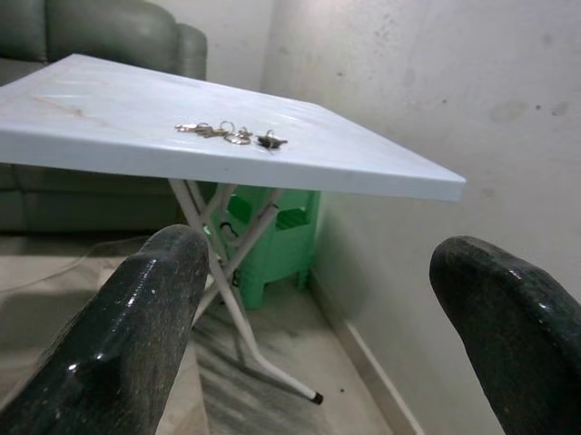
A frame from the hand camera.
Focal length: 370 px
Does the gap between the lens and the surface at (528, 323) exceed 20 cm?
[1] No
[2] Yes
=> 1
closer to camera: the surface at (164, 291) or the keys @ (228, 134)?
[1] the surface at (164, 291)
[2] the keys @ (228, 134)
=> 1
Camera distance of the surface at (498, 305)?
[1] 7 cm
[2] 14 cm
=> 1
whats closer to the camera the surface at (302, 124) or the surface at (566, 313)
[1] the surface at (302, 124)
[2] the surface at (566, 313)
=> 2
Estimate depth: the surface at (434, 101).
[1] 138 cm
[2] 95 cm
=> 2
